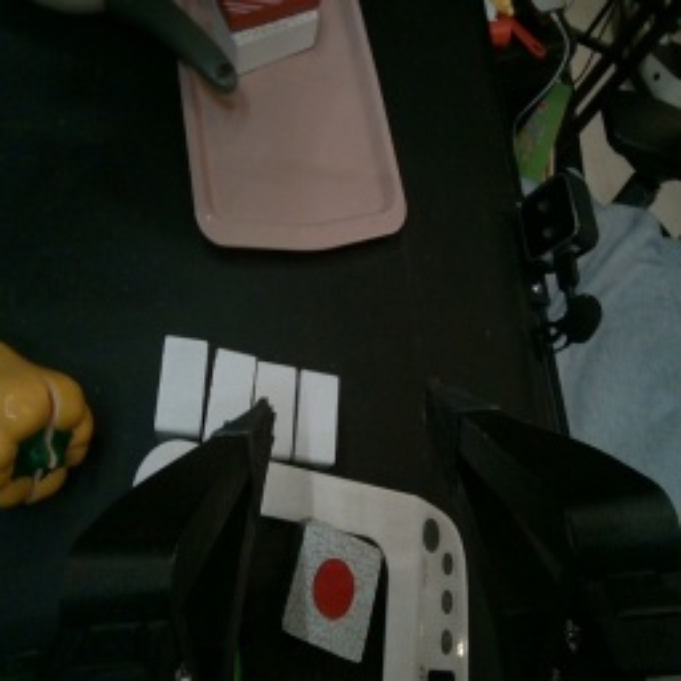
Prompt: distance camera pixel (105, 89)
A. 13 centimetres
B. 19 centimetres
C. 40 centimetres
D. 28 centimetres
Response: D. 28 centimetres

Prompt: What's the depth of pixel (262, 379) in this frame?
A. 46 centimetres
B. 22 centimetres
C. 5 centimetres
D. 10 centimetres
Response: B. 22 centimetres

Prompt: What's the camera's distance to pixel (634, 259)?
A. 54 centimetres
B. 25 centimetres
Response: A. 54 centimetres

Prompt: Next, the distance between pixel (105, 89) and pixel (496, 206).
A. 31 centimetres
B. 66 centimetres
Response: A. 31 centimetres

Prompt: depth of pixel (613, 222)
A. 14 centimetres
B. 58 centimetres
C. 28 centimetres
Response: B. 58 centimetres

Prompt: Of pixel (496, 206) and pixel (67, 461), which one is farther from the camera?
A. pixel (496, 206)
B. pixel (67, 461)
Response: A. pixel (496, 206)

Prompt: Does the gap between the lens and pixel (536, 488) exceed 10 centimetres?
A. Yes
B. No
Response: B. No

